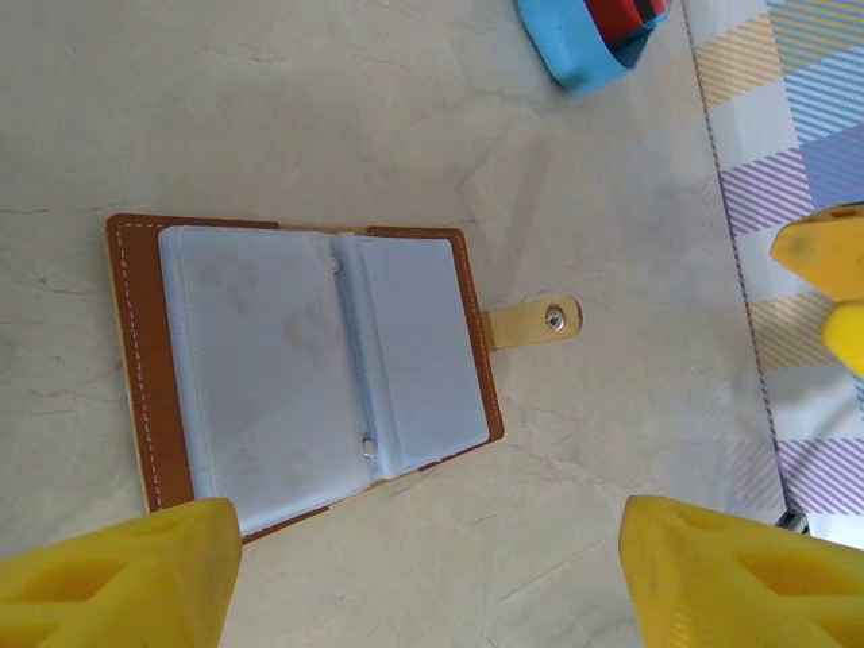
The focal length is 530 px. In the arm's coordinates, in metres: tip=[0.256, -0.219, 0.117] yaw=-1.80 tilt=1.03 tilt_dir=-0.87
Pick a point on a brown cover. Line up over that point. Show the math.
Brown cover: pixel (130, 232)
Going straight down, the gripper lands at: (194, 512)
Offset right in the picture ≈ -0.032 m
Offset up in the picture ≈ 0.078 m
Picture right, in the arm's axes = (cos(yaw), sin(yaw)) = (cos(-1.80), sin(-1.80)) = (-0.227, -0.974)
Picture up, in the arm's axes = (-sin(yaw), cos(yaw)) = (0.974, -0.227)
Move = offset right × picture right + offset up × picture up = -0.032 × (-0.227, -0.974) + 0.078 × (0.974, -0.227) = (0.083, 0.013) m
New position = tip + move = (0.256, -0.219) + (0.083, 0.013) = (0.339, -0.206) m
Distance to move = √(0.083² + 0.013²) = 0.084 m
Lined up before the move (within 0.02 m)? 0.084 ≥ 0.02, so no
